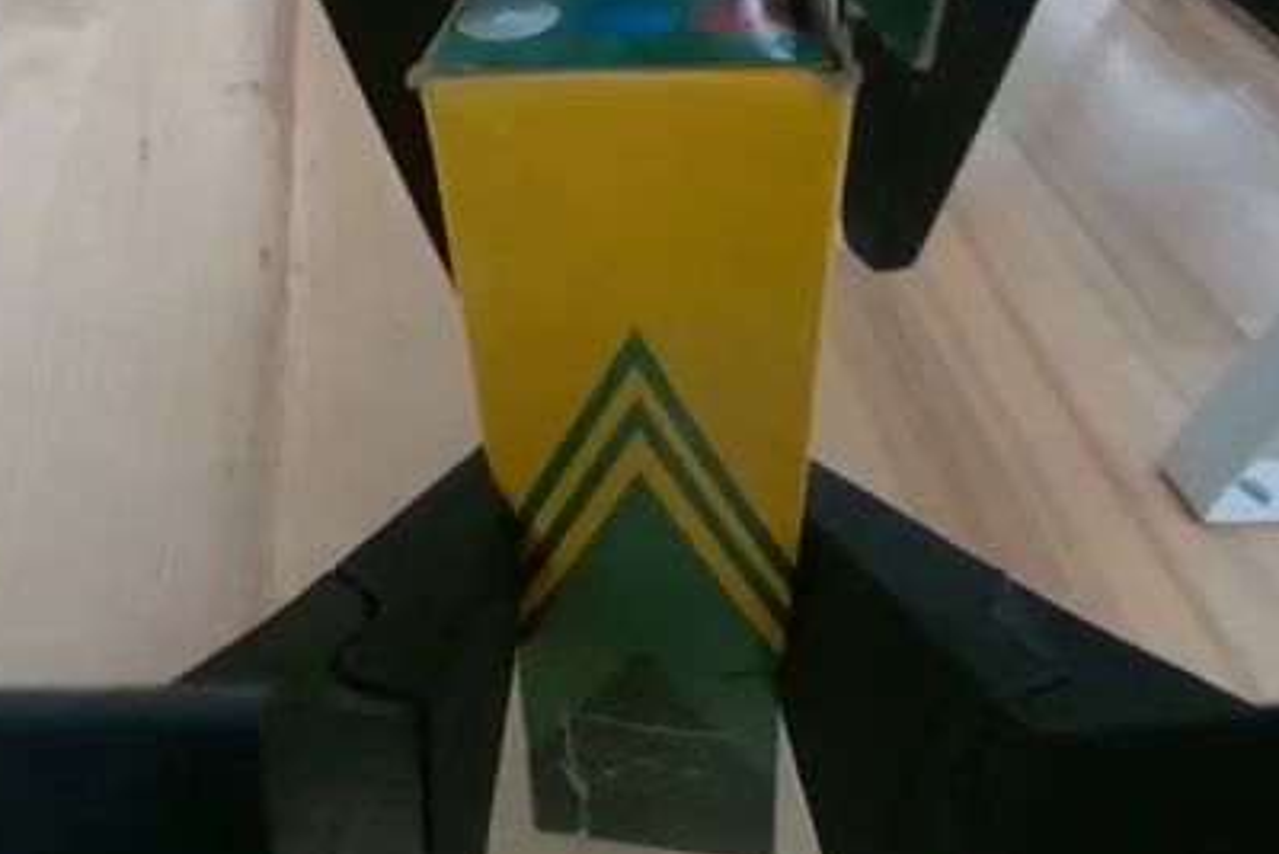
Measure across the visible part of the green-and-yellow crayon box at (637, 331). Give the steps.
Actual span ≈ 2.6 cm
Endpoints: (465, 313), (818, 350)
Span in the image = √((818 - 465)² + (350 - 313)²) = 355 px
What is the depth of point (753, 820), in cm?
10.4
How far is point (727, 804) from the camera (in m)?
0.102
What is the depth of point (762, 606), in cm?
8.9
